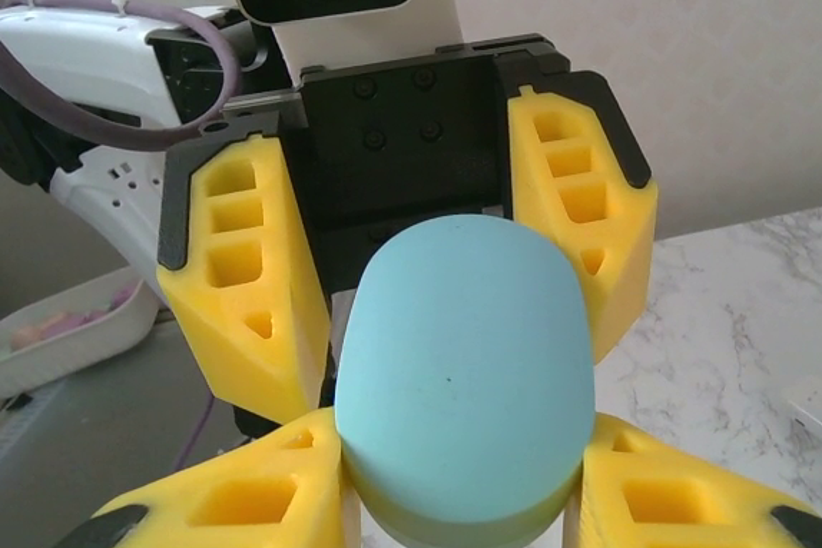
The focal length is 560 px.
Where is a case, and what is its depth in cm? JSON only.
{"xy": [466, 371], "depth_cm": 8.9}
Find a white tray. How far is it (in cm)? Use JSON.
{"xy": [73, 325], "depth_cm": 78.3}
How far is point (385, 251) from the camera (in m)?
0.11
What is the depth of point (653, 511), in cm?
7.1
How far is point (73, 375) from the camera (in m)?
0.77
